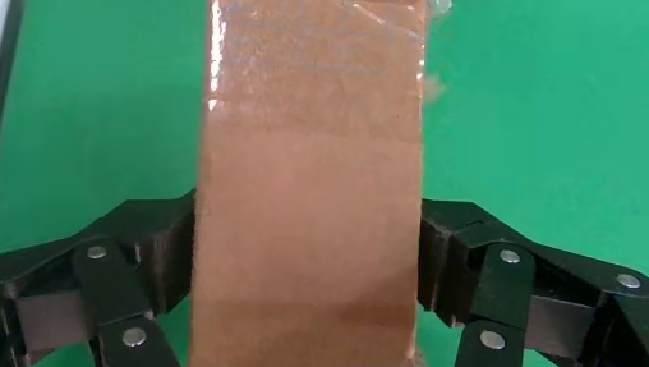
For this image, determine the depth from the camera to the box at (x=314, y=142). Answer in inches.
Roughly 5.0 in.

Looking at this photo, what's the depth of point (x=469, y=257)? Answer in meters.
It's 0.125 m away.

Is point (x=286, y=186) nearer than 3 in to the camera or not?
No.

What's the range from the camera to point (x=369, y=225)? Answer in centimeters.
13.0 cm or so.

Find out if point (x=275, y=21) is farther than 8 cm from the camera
Yes.

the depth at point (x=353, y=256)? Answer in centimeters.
Roughly 13.0 cm from the viewpoint.

